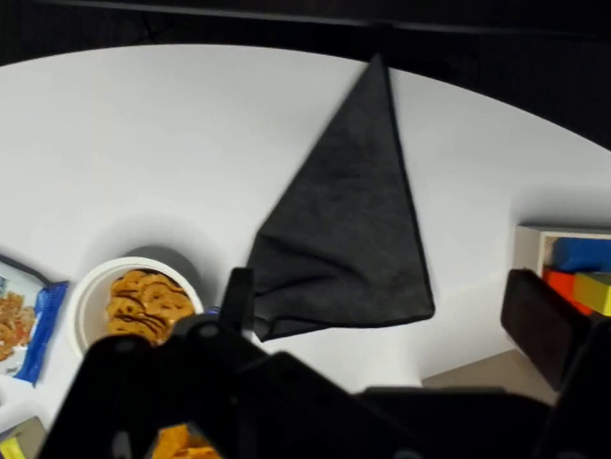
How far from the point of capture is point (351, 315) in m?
0.51

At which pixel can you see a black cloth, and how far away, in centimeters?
(346,210), 53.0 centimeters

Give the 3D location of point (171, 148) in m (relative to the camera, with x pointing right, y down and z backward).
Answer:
(-0.156, -0.094, -0.538)

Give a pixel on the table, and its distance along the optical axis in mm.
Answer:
(464, 255), 533 mm

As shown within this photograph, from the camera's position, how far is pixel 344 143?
0.52 metres

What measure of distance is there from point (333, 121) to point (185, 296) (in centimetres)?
25.6

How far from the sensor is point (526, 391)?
0.47 m

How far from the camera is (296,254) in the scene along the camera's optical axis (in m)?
0.53

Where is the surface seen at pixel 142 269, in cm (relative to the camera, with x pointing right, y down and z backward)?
(-18.7, 4.6, -52.8)

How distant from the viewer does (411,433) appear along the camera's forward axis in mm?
76

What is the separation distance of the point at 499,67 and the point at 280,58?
3.050 feet

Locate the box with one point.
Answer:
(490, 377)

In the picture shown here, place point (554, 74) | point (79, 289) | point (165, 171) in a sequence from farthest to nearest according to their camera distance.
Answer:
point (554, 74) > point (165, 171) > point (79, 289)

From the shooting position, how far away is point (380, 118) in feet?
1.68

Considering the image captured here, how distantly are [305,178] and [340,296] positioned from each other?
0.451 feet

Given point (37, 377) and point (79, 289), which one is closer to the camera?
point (79, 289)

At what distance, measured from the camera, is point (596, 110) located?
48.77 inches

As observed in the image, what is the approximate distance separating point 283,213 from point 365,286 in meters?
0.12

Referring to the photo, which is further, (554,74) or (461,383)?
(554,74)

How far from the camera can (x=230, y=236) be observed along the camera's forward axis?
0.55 meters
